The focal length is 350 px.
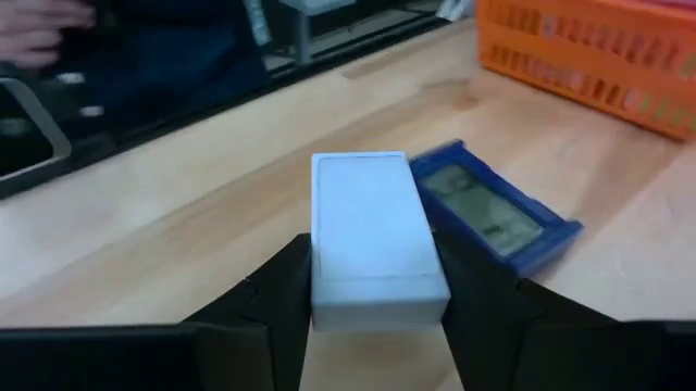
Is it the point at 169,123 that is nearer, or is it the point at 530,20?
the point at 530,20

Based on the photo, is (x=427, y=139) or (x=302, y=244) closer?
(x=302, y=244)

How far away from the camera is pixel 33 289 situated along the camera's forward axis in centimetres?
13.4

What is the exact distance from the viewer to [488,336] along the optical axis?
0.238ft

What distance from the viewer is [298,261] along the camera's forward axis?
3.39 inches

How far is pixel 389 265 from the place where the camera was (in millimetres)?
90

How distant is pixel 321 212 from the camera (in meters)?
0.105

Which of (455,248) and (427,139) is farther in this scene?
(427,139)

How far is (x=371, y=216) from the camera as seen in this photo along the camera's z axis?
0.103 metres

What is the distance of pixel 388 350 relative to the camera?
110 mm

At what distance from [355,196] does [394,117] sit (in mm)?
106

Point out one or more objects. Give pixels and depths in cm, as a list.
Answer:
- white rectangular block [374, 235]: 9.7 cm

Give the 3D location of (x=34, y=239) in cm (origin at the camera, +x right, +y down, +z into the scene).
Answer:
(-13.5, 2.0, 15.3)

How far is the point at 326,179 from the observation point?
0.116 meters

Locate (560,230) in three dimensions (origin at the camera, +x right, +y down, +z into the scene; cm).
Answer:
(7.2, 1.2, 11.8)

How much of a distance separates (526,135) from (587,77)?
46 mm

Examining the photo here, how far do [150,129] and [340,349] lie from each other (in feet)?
0.563

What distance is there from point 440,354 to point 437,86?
0.168 meters
